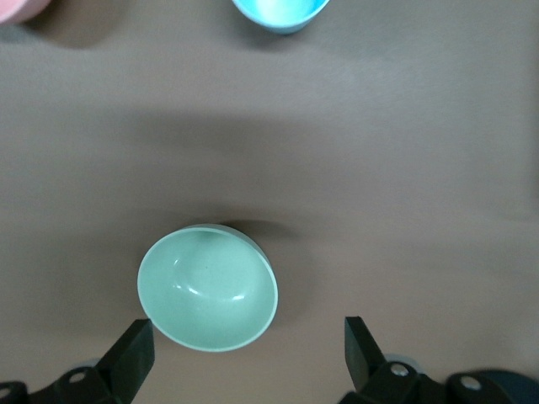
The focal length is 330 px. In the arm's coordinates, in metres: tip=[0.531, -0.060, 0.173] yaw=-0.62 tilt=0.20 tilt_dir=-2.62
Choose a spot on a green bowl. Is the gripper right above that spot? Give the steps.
Green bowl: at (208, 295)
Where the gripper would land: (273, 210)
Error right in the picture ≈ -0.073 m
Error up in the picture ≈ -0.099 m
Picture right, in the arm's axes = (cos(yaw), sin(yaw)) = (cos(-0.62), sin(-0.62)) = (0.814, -0.581)
Picture up, in the arm's axes = (-sin(yaw), cos(yaw)) = (0.581, 0.814)
Move = error right × picture right + error up × picture up = -0.073 × (0.814, -0.581) + (-0.099) × (0.581, 0.814) = (-0.117, -0.038) m
Goal = tip + move = (0.531, -0.060) + (-0.117, -0.038) = (0.414, -0.098) m
Length of the move = √((-0.117)² + (-0.038)²) = 0.123 m
Lined up (within 0.02 m)? 0.123 ≥ 0.02, so no
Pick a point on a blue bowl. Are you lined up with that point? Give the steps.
Blue bowl: at (280, 16)
Where the gripper would land: (273, 210)
Error right in the picture ≈ 0.007 m
Error up in the picture ≈ 0.177 m
Picture right, in the arm's axes = (cos(yaw), sin(yaw)) = (cos(-0.62), sin(-0.62)) = (0.814, -0.581)
Picture up, in the arm's axes = (-sin(yaw), cos(yaw)) = (0.581, 0.814)
Move = error right × picture right + error up × picture up = 0.007 × (0.814, -0.581) + 0.177 × (0.581, 0.814) = (0.109, 0.140) m
Goal = tip + move = (0.531, -0.060) + (0.109, 0.140) = (0.640, 0.080) m
Length of the move = √(0.109² + 0.140²) = 0.177 m
Lined up (within 0.02 m)? 0.177 ≥ 0.02, so no
